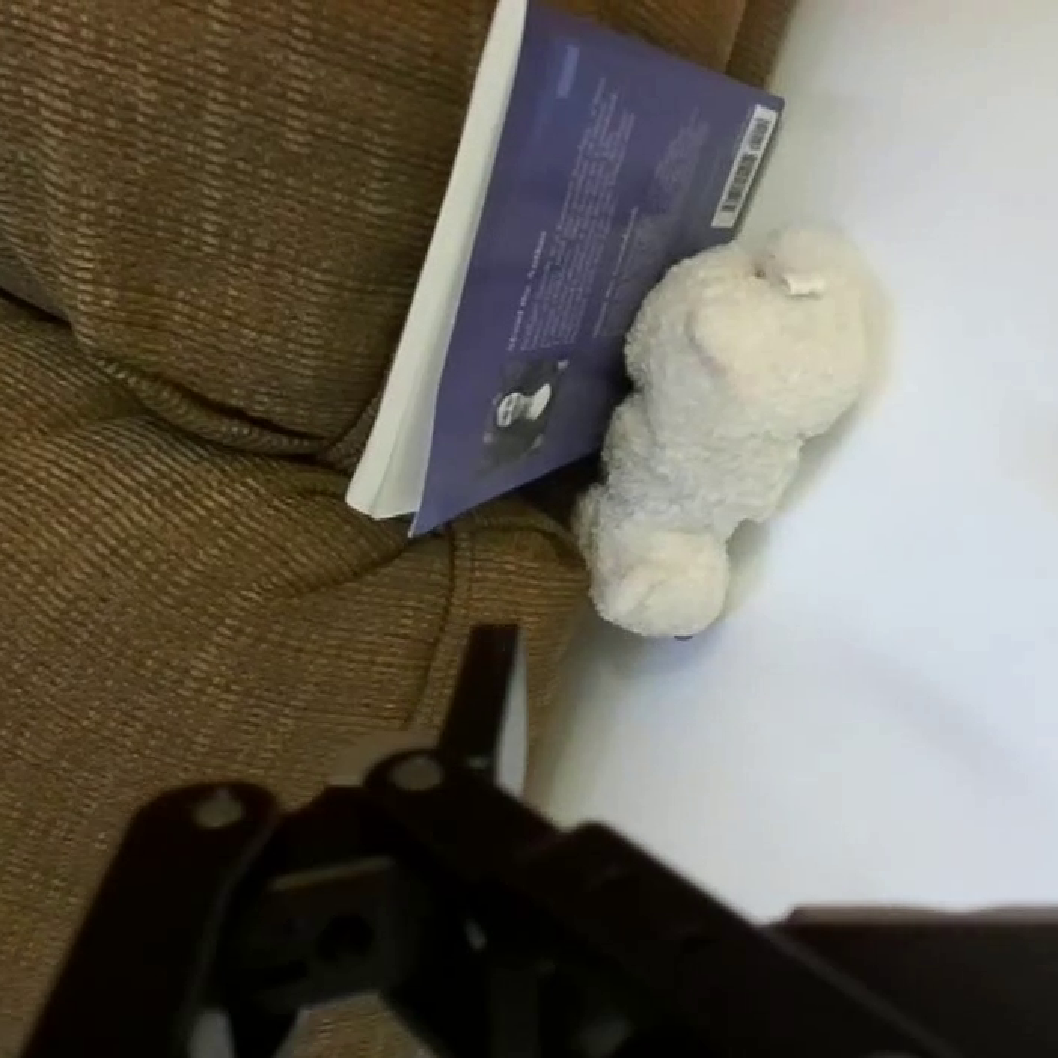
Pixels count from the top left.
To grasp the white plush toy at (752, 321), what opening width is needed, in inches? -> My estimate is 3.0 inches.
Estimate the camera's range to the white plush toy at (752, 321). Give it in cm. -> It's roughly 40.4 centimeters from the lens.
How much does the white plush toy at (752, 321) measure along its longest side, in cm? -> Roughly 17.4 centimeters at its longest.
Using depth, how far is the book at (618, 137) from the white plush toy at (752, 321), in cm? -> About 8.4 centimeters apart.
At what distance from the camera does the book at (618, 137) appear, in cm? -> Looks like 35.7 centimeters.
